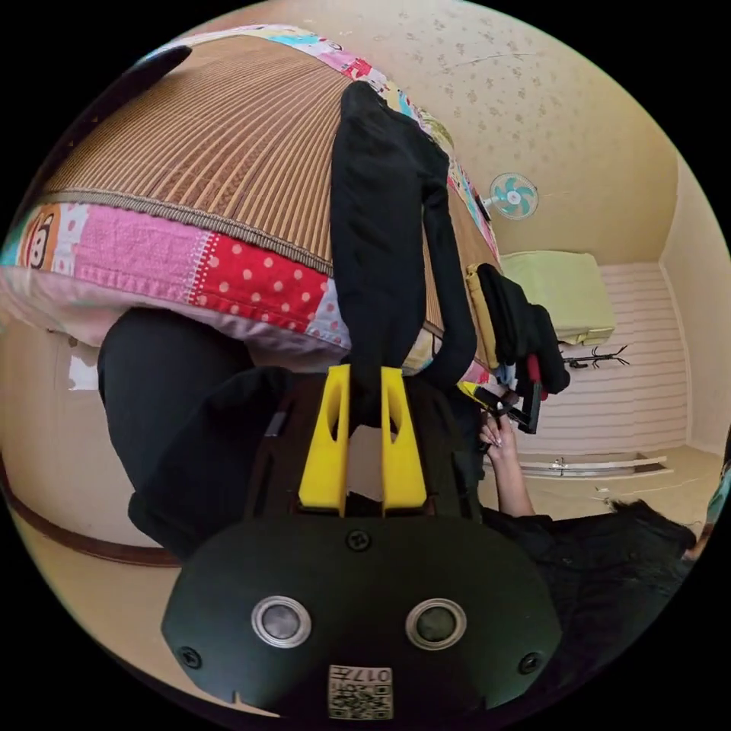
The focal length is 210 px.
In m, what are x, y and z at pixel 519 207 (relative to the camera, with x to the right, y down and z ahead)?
(1.040, -1.127, 0.980)

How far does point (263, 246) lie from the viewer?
0.14 m

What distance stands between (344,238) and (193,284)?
15.5 centimetres

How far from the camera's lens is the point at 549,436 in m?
1.76

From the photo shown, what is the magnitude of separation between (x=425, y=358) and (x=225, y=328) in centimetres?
28.5

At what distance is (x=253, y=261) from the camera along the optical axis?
144 millimetres

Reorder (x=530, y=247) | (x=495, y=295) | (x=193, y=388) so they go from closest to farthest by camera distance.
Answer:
(x=193, y=388), (x=495, y=295), (x=530, y=247)

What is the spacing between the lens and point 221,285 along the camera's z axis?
137 millimetres

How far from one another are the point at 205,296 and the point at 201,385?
0.07m

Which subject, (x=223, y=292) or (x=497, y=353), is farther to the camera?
(x=497, y=353)

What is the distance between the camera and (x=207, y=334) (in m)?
0.15

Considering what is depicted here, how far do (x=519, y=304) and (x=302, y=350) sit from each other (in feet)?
2.07

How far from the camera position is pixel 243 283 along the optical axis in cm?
14.6

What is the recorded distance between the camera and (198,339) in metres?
0.14

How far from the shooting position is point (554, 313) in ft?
5.07

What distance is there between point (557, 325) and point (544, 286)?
1.336 feet

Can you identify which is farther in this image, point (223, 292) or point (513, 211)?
point (513, 211)

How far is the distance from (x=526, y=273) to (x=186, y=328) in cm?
253.6

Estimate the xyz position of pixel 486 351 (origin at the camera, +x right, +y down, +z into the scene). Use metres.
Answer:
(0.343, -0.061, 0.567)

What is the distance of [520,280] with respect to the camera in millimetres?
1727

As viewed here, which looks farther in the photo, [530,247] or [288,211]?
[530,247]

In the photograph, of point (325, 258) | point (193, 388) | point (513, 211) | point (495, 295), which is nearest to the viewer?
point (193, 388)

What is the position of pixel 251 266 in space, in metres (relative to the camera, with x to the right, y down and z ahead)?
(-0.093, -0.084, 0.145)
